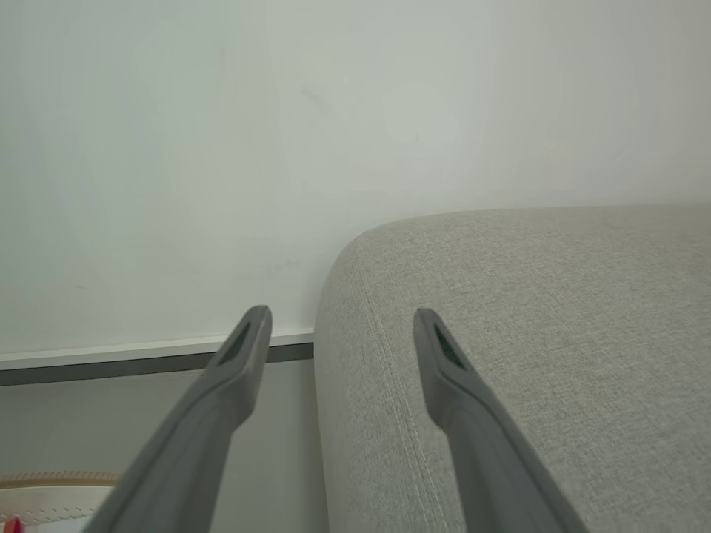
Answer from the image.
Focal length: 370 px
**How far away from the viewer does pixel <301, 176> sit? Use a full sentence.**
From the lens, pixel <301, 176> is about 47.7 cm away.

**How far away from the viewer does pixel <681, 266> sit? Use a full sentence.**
From the lens, pixel <681, 266> is about 26.5 cm away.

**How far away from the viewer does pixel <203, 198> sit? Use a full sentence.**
From the lens, pixel <203, 198> is about 47.0 cm away.

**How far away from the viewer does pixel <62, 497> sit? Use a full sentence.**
From the lens, pixel <62, 497> is about 32.1 cm away.

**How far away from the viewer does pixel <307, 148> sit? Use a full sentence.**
From the lens, pixel <307, 148> is about 46.1 cm away.

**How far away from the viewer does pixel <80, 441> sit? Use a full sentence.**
From the lens, pixel <80, 441> is about 48.3 cm away.

